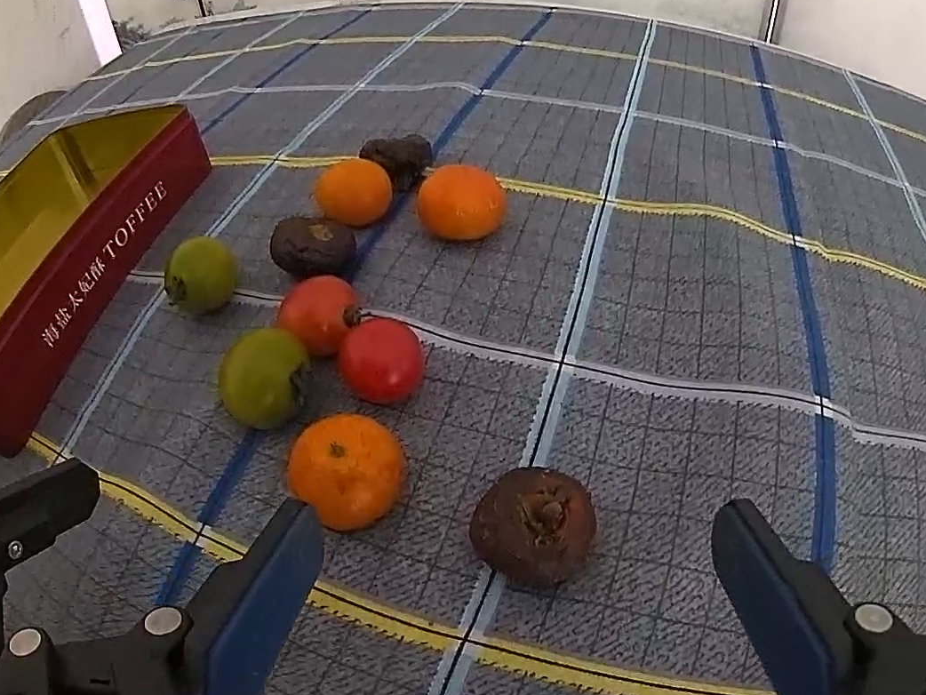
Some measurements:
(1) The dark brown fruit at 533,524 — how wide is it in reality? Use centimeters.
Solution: 3.6
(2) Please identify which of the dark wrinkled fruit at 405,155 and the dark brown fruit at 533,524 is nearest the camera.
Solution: dark brown fruit
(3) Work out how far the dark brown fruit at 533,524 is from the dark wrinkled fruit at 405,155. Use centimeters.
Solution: 19.8
